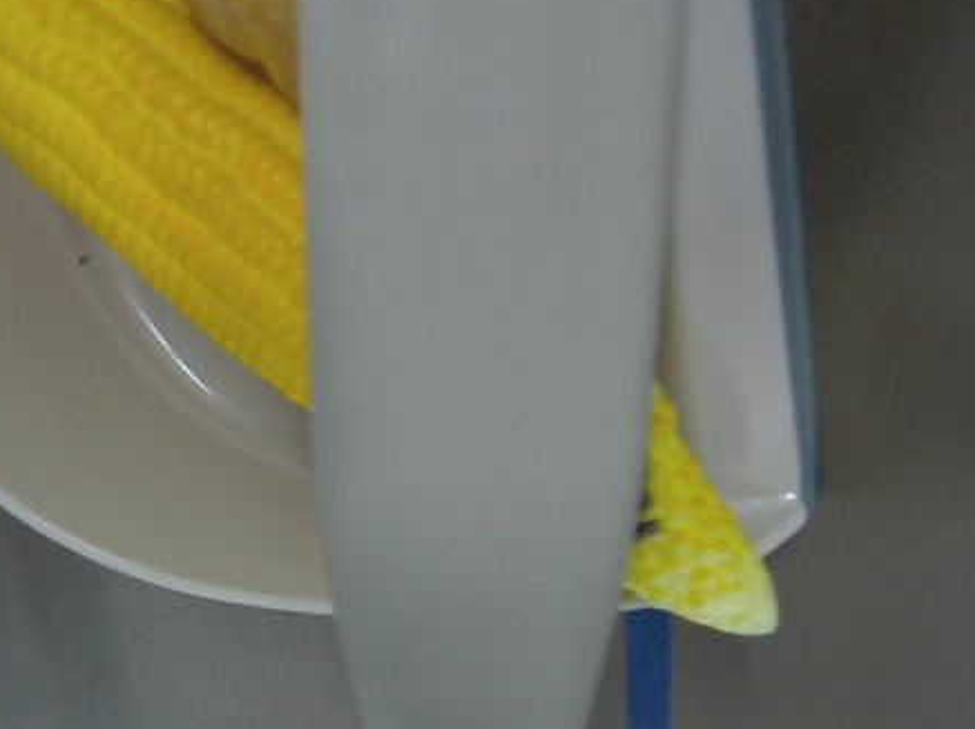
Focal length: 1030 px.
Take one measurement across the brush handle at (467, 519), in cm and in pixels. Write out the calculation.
True size ≈ 3.2 cm
Edge pixels: (322, 519), (634, 519)
Size in pixels = 634 - 322 = 312 px
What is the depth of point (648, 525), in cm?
16.6
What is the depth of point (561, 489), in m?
0.100
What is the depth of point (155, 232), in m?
0.188
